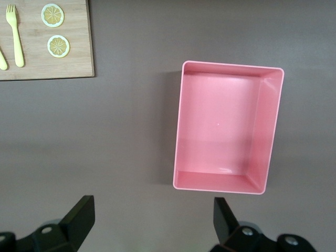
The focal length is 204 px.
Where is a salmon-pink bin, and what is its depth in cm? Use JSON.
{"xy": [270, 131], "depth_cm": 51.1}
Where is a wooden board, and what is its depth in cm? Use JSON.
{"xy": [47, 65], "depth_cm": 56.3}
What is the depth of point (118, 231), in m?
0.657
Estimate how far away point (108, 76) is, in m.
0.575
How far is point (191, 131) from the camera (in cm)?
59.6
